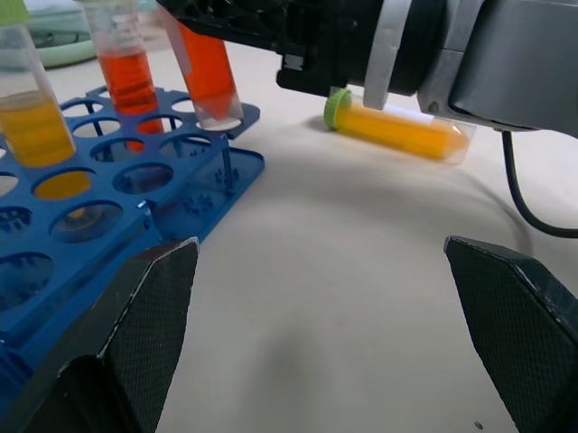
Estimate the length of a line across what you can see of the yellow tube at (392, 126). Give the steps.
True span ≈ 11.5 cm
Edges: (325, 105), (466, 149)
Span in pixels = √((466 - 325)² + (149 - 105)²) = 148 px
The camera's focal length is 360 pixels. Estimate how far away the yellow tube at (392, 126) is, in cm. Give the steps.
Distance from the camera = focal length × true span / span in pixels = 360 × 11.5 / 148 = 28.0 cm
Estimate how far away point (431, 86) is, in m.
0.145
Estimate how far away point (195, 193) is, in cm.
22.4
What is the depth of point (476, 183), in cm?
24.0
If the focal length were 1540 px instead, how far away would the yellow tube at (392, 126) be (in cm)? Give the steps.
Distance from the camera = focal length × true span / span in pixels = 1540 × 11.5 / 148 = 119.7 cm
